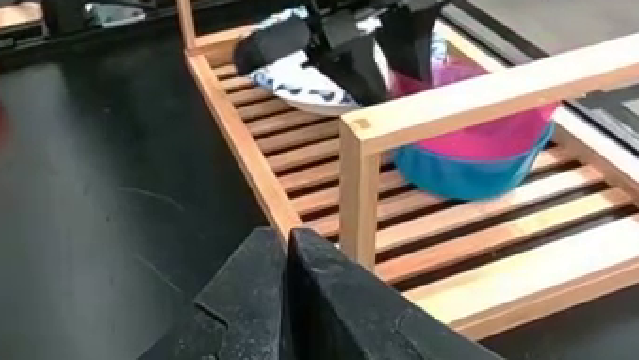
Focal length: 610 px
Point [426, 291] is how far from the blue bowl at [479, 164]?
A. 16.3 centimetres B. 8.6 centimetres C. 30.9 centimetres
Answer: B. 8.6 centimetres
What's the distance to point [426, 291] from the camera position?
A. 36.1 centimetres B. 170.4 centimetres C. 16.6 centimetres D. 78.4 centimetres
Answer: A. 36.1 centimetres
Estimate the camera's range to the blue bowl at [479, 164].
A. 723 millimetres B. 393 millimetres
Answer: B. 393 millimetres
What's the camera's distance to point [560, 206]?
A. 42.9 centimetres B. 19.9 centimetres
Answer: A. 42.9 centimetres
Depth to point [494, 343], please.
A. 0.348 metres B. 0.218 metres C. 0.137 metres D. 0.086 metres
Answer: A. 0.348 metres
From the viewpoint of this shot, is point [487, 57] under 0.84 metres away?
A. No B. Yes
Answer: B. Yes
